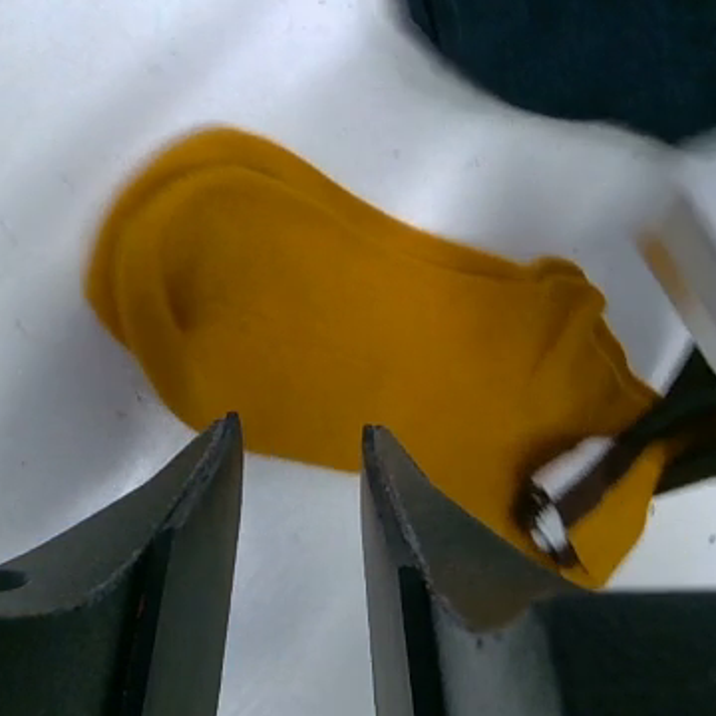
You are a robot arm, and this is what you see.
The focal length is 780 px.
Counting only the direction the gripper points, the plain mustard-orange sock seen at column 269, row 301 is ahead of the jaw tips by 9 cm.
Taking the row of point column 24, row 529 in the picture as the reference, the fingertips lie above it.
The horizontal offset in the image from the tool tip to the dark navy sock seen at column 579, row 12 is 10 cm right.
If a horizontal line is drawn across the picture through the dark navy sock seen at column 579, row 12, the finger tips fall below it.
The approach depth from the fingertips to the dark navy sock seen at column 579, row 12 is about 20 cm.
